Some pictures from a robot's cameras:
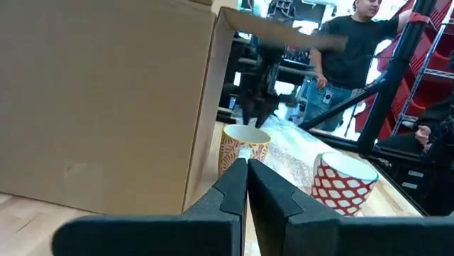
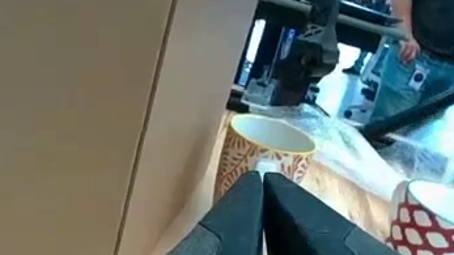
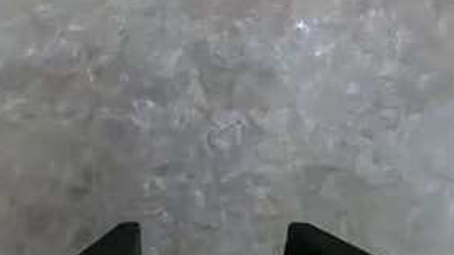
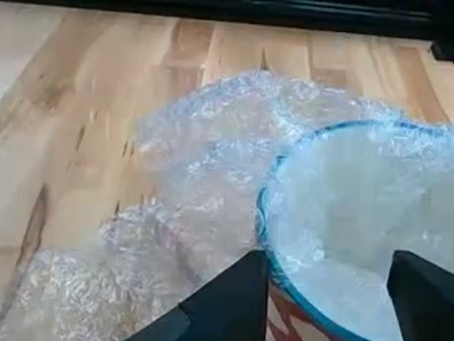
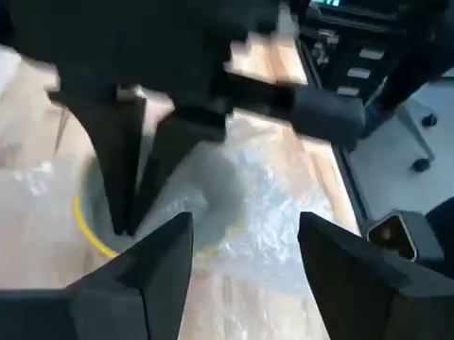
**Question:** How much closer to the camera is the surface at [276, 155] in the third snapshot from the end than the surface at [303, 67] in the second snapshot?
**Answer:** 55.3cm

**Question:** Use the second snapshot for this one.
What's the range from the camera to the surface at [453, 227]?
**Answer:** 30.0cm

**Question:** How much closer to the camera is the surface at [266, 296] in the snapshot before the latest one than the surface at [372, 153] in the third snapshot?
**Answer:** 5.1cm

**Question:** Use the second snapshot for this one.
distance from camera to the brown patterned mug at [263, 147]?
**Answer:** 33.7cm

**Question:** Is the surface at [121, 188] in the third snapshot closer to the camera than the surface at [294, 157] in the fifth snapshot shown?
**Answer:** yes

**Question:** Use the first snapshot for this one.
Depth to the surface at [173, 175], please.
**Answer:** 23.9cm

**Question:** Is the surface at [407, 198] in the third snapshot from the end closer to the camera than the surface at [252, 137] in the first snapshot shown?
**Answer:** yes

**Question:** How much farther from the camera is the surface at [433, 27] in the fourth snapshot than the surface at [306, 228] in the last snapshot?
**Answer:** 29.0cm

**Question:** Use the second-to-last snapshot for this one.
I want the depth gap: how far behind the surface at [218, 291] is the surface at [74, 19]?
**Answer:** 30.1cm

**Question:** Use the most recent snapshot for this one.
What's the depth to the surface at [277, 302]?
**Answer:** 23.2cm

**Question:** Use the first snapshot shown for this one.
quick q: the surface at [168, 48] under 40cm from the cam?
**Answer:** yes

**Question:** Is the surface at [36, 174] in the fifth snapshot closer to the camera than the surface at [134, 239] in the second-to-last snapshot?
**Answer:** no

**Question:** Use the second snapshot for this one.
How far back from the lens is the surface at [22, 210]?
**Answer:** 25.3cm

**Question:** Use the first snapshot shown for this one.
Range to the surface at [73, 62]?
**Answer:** 21.1cm

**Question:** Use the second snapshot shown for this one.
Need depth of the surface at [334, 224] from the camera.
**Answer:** 7.6cm

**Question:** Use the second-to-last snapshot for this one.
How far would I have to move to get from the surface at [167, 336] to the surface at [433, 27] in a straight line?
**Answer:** 41.2cm

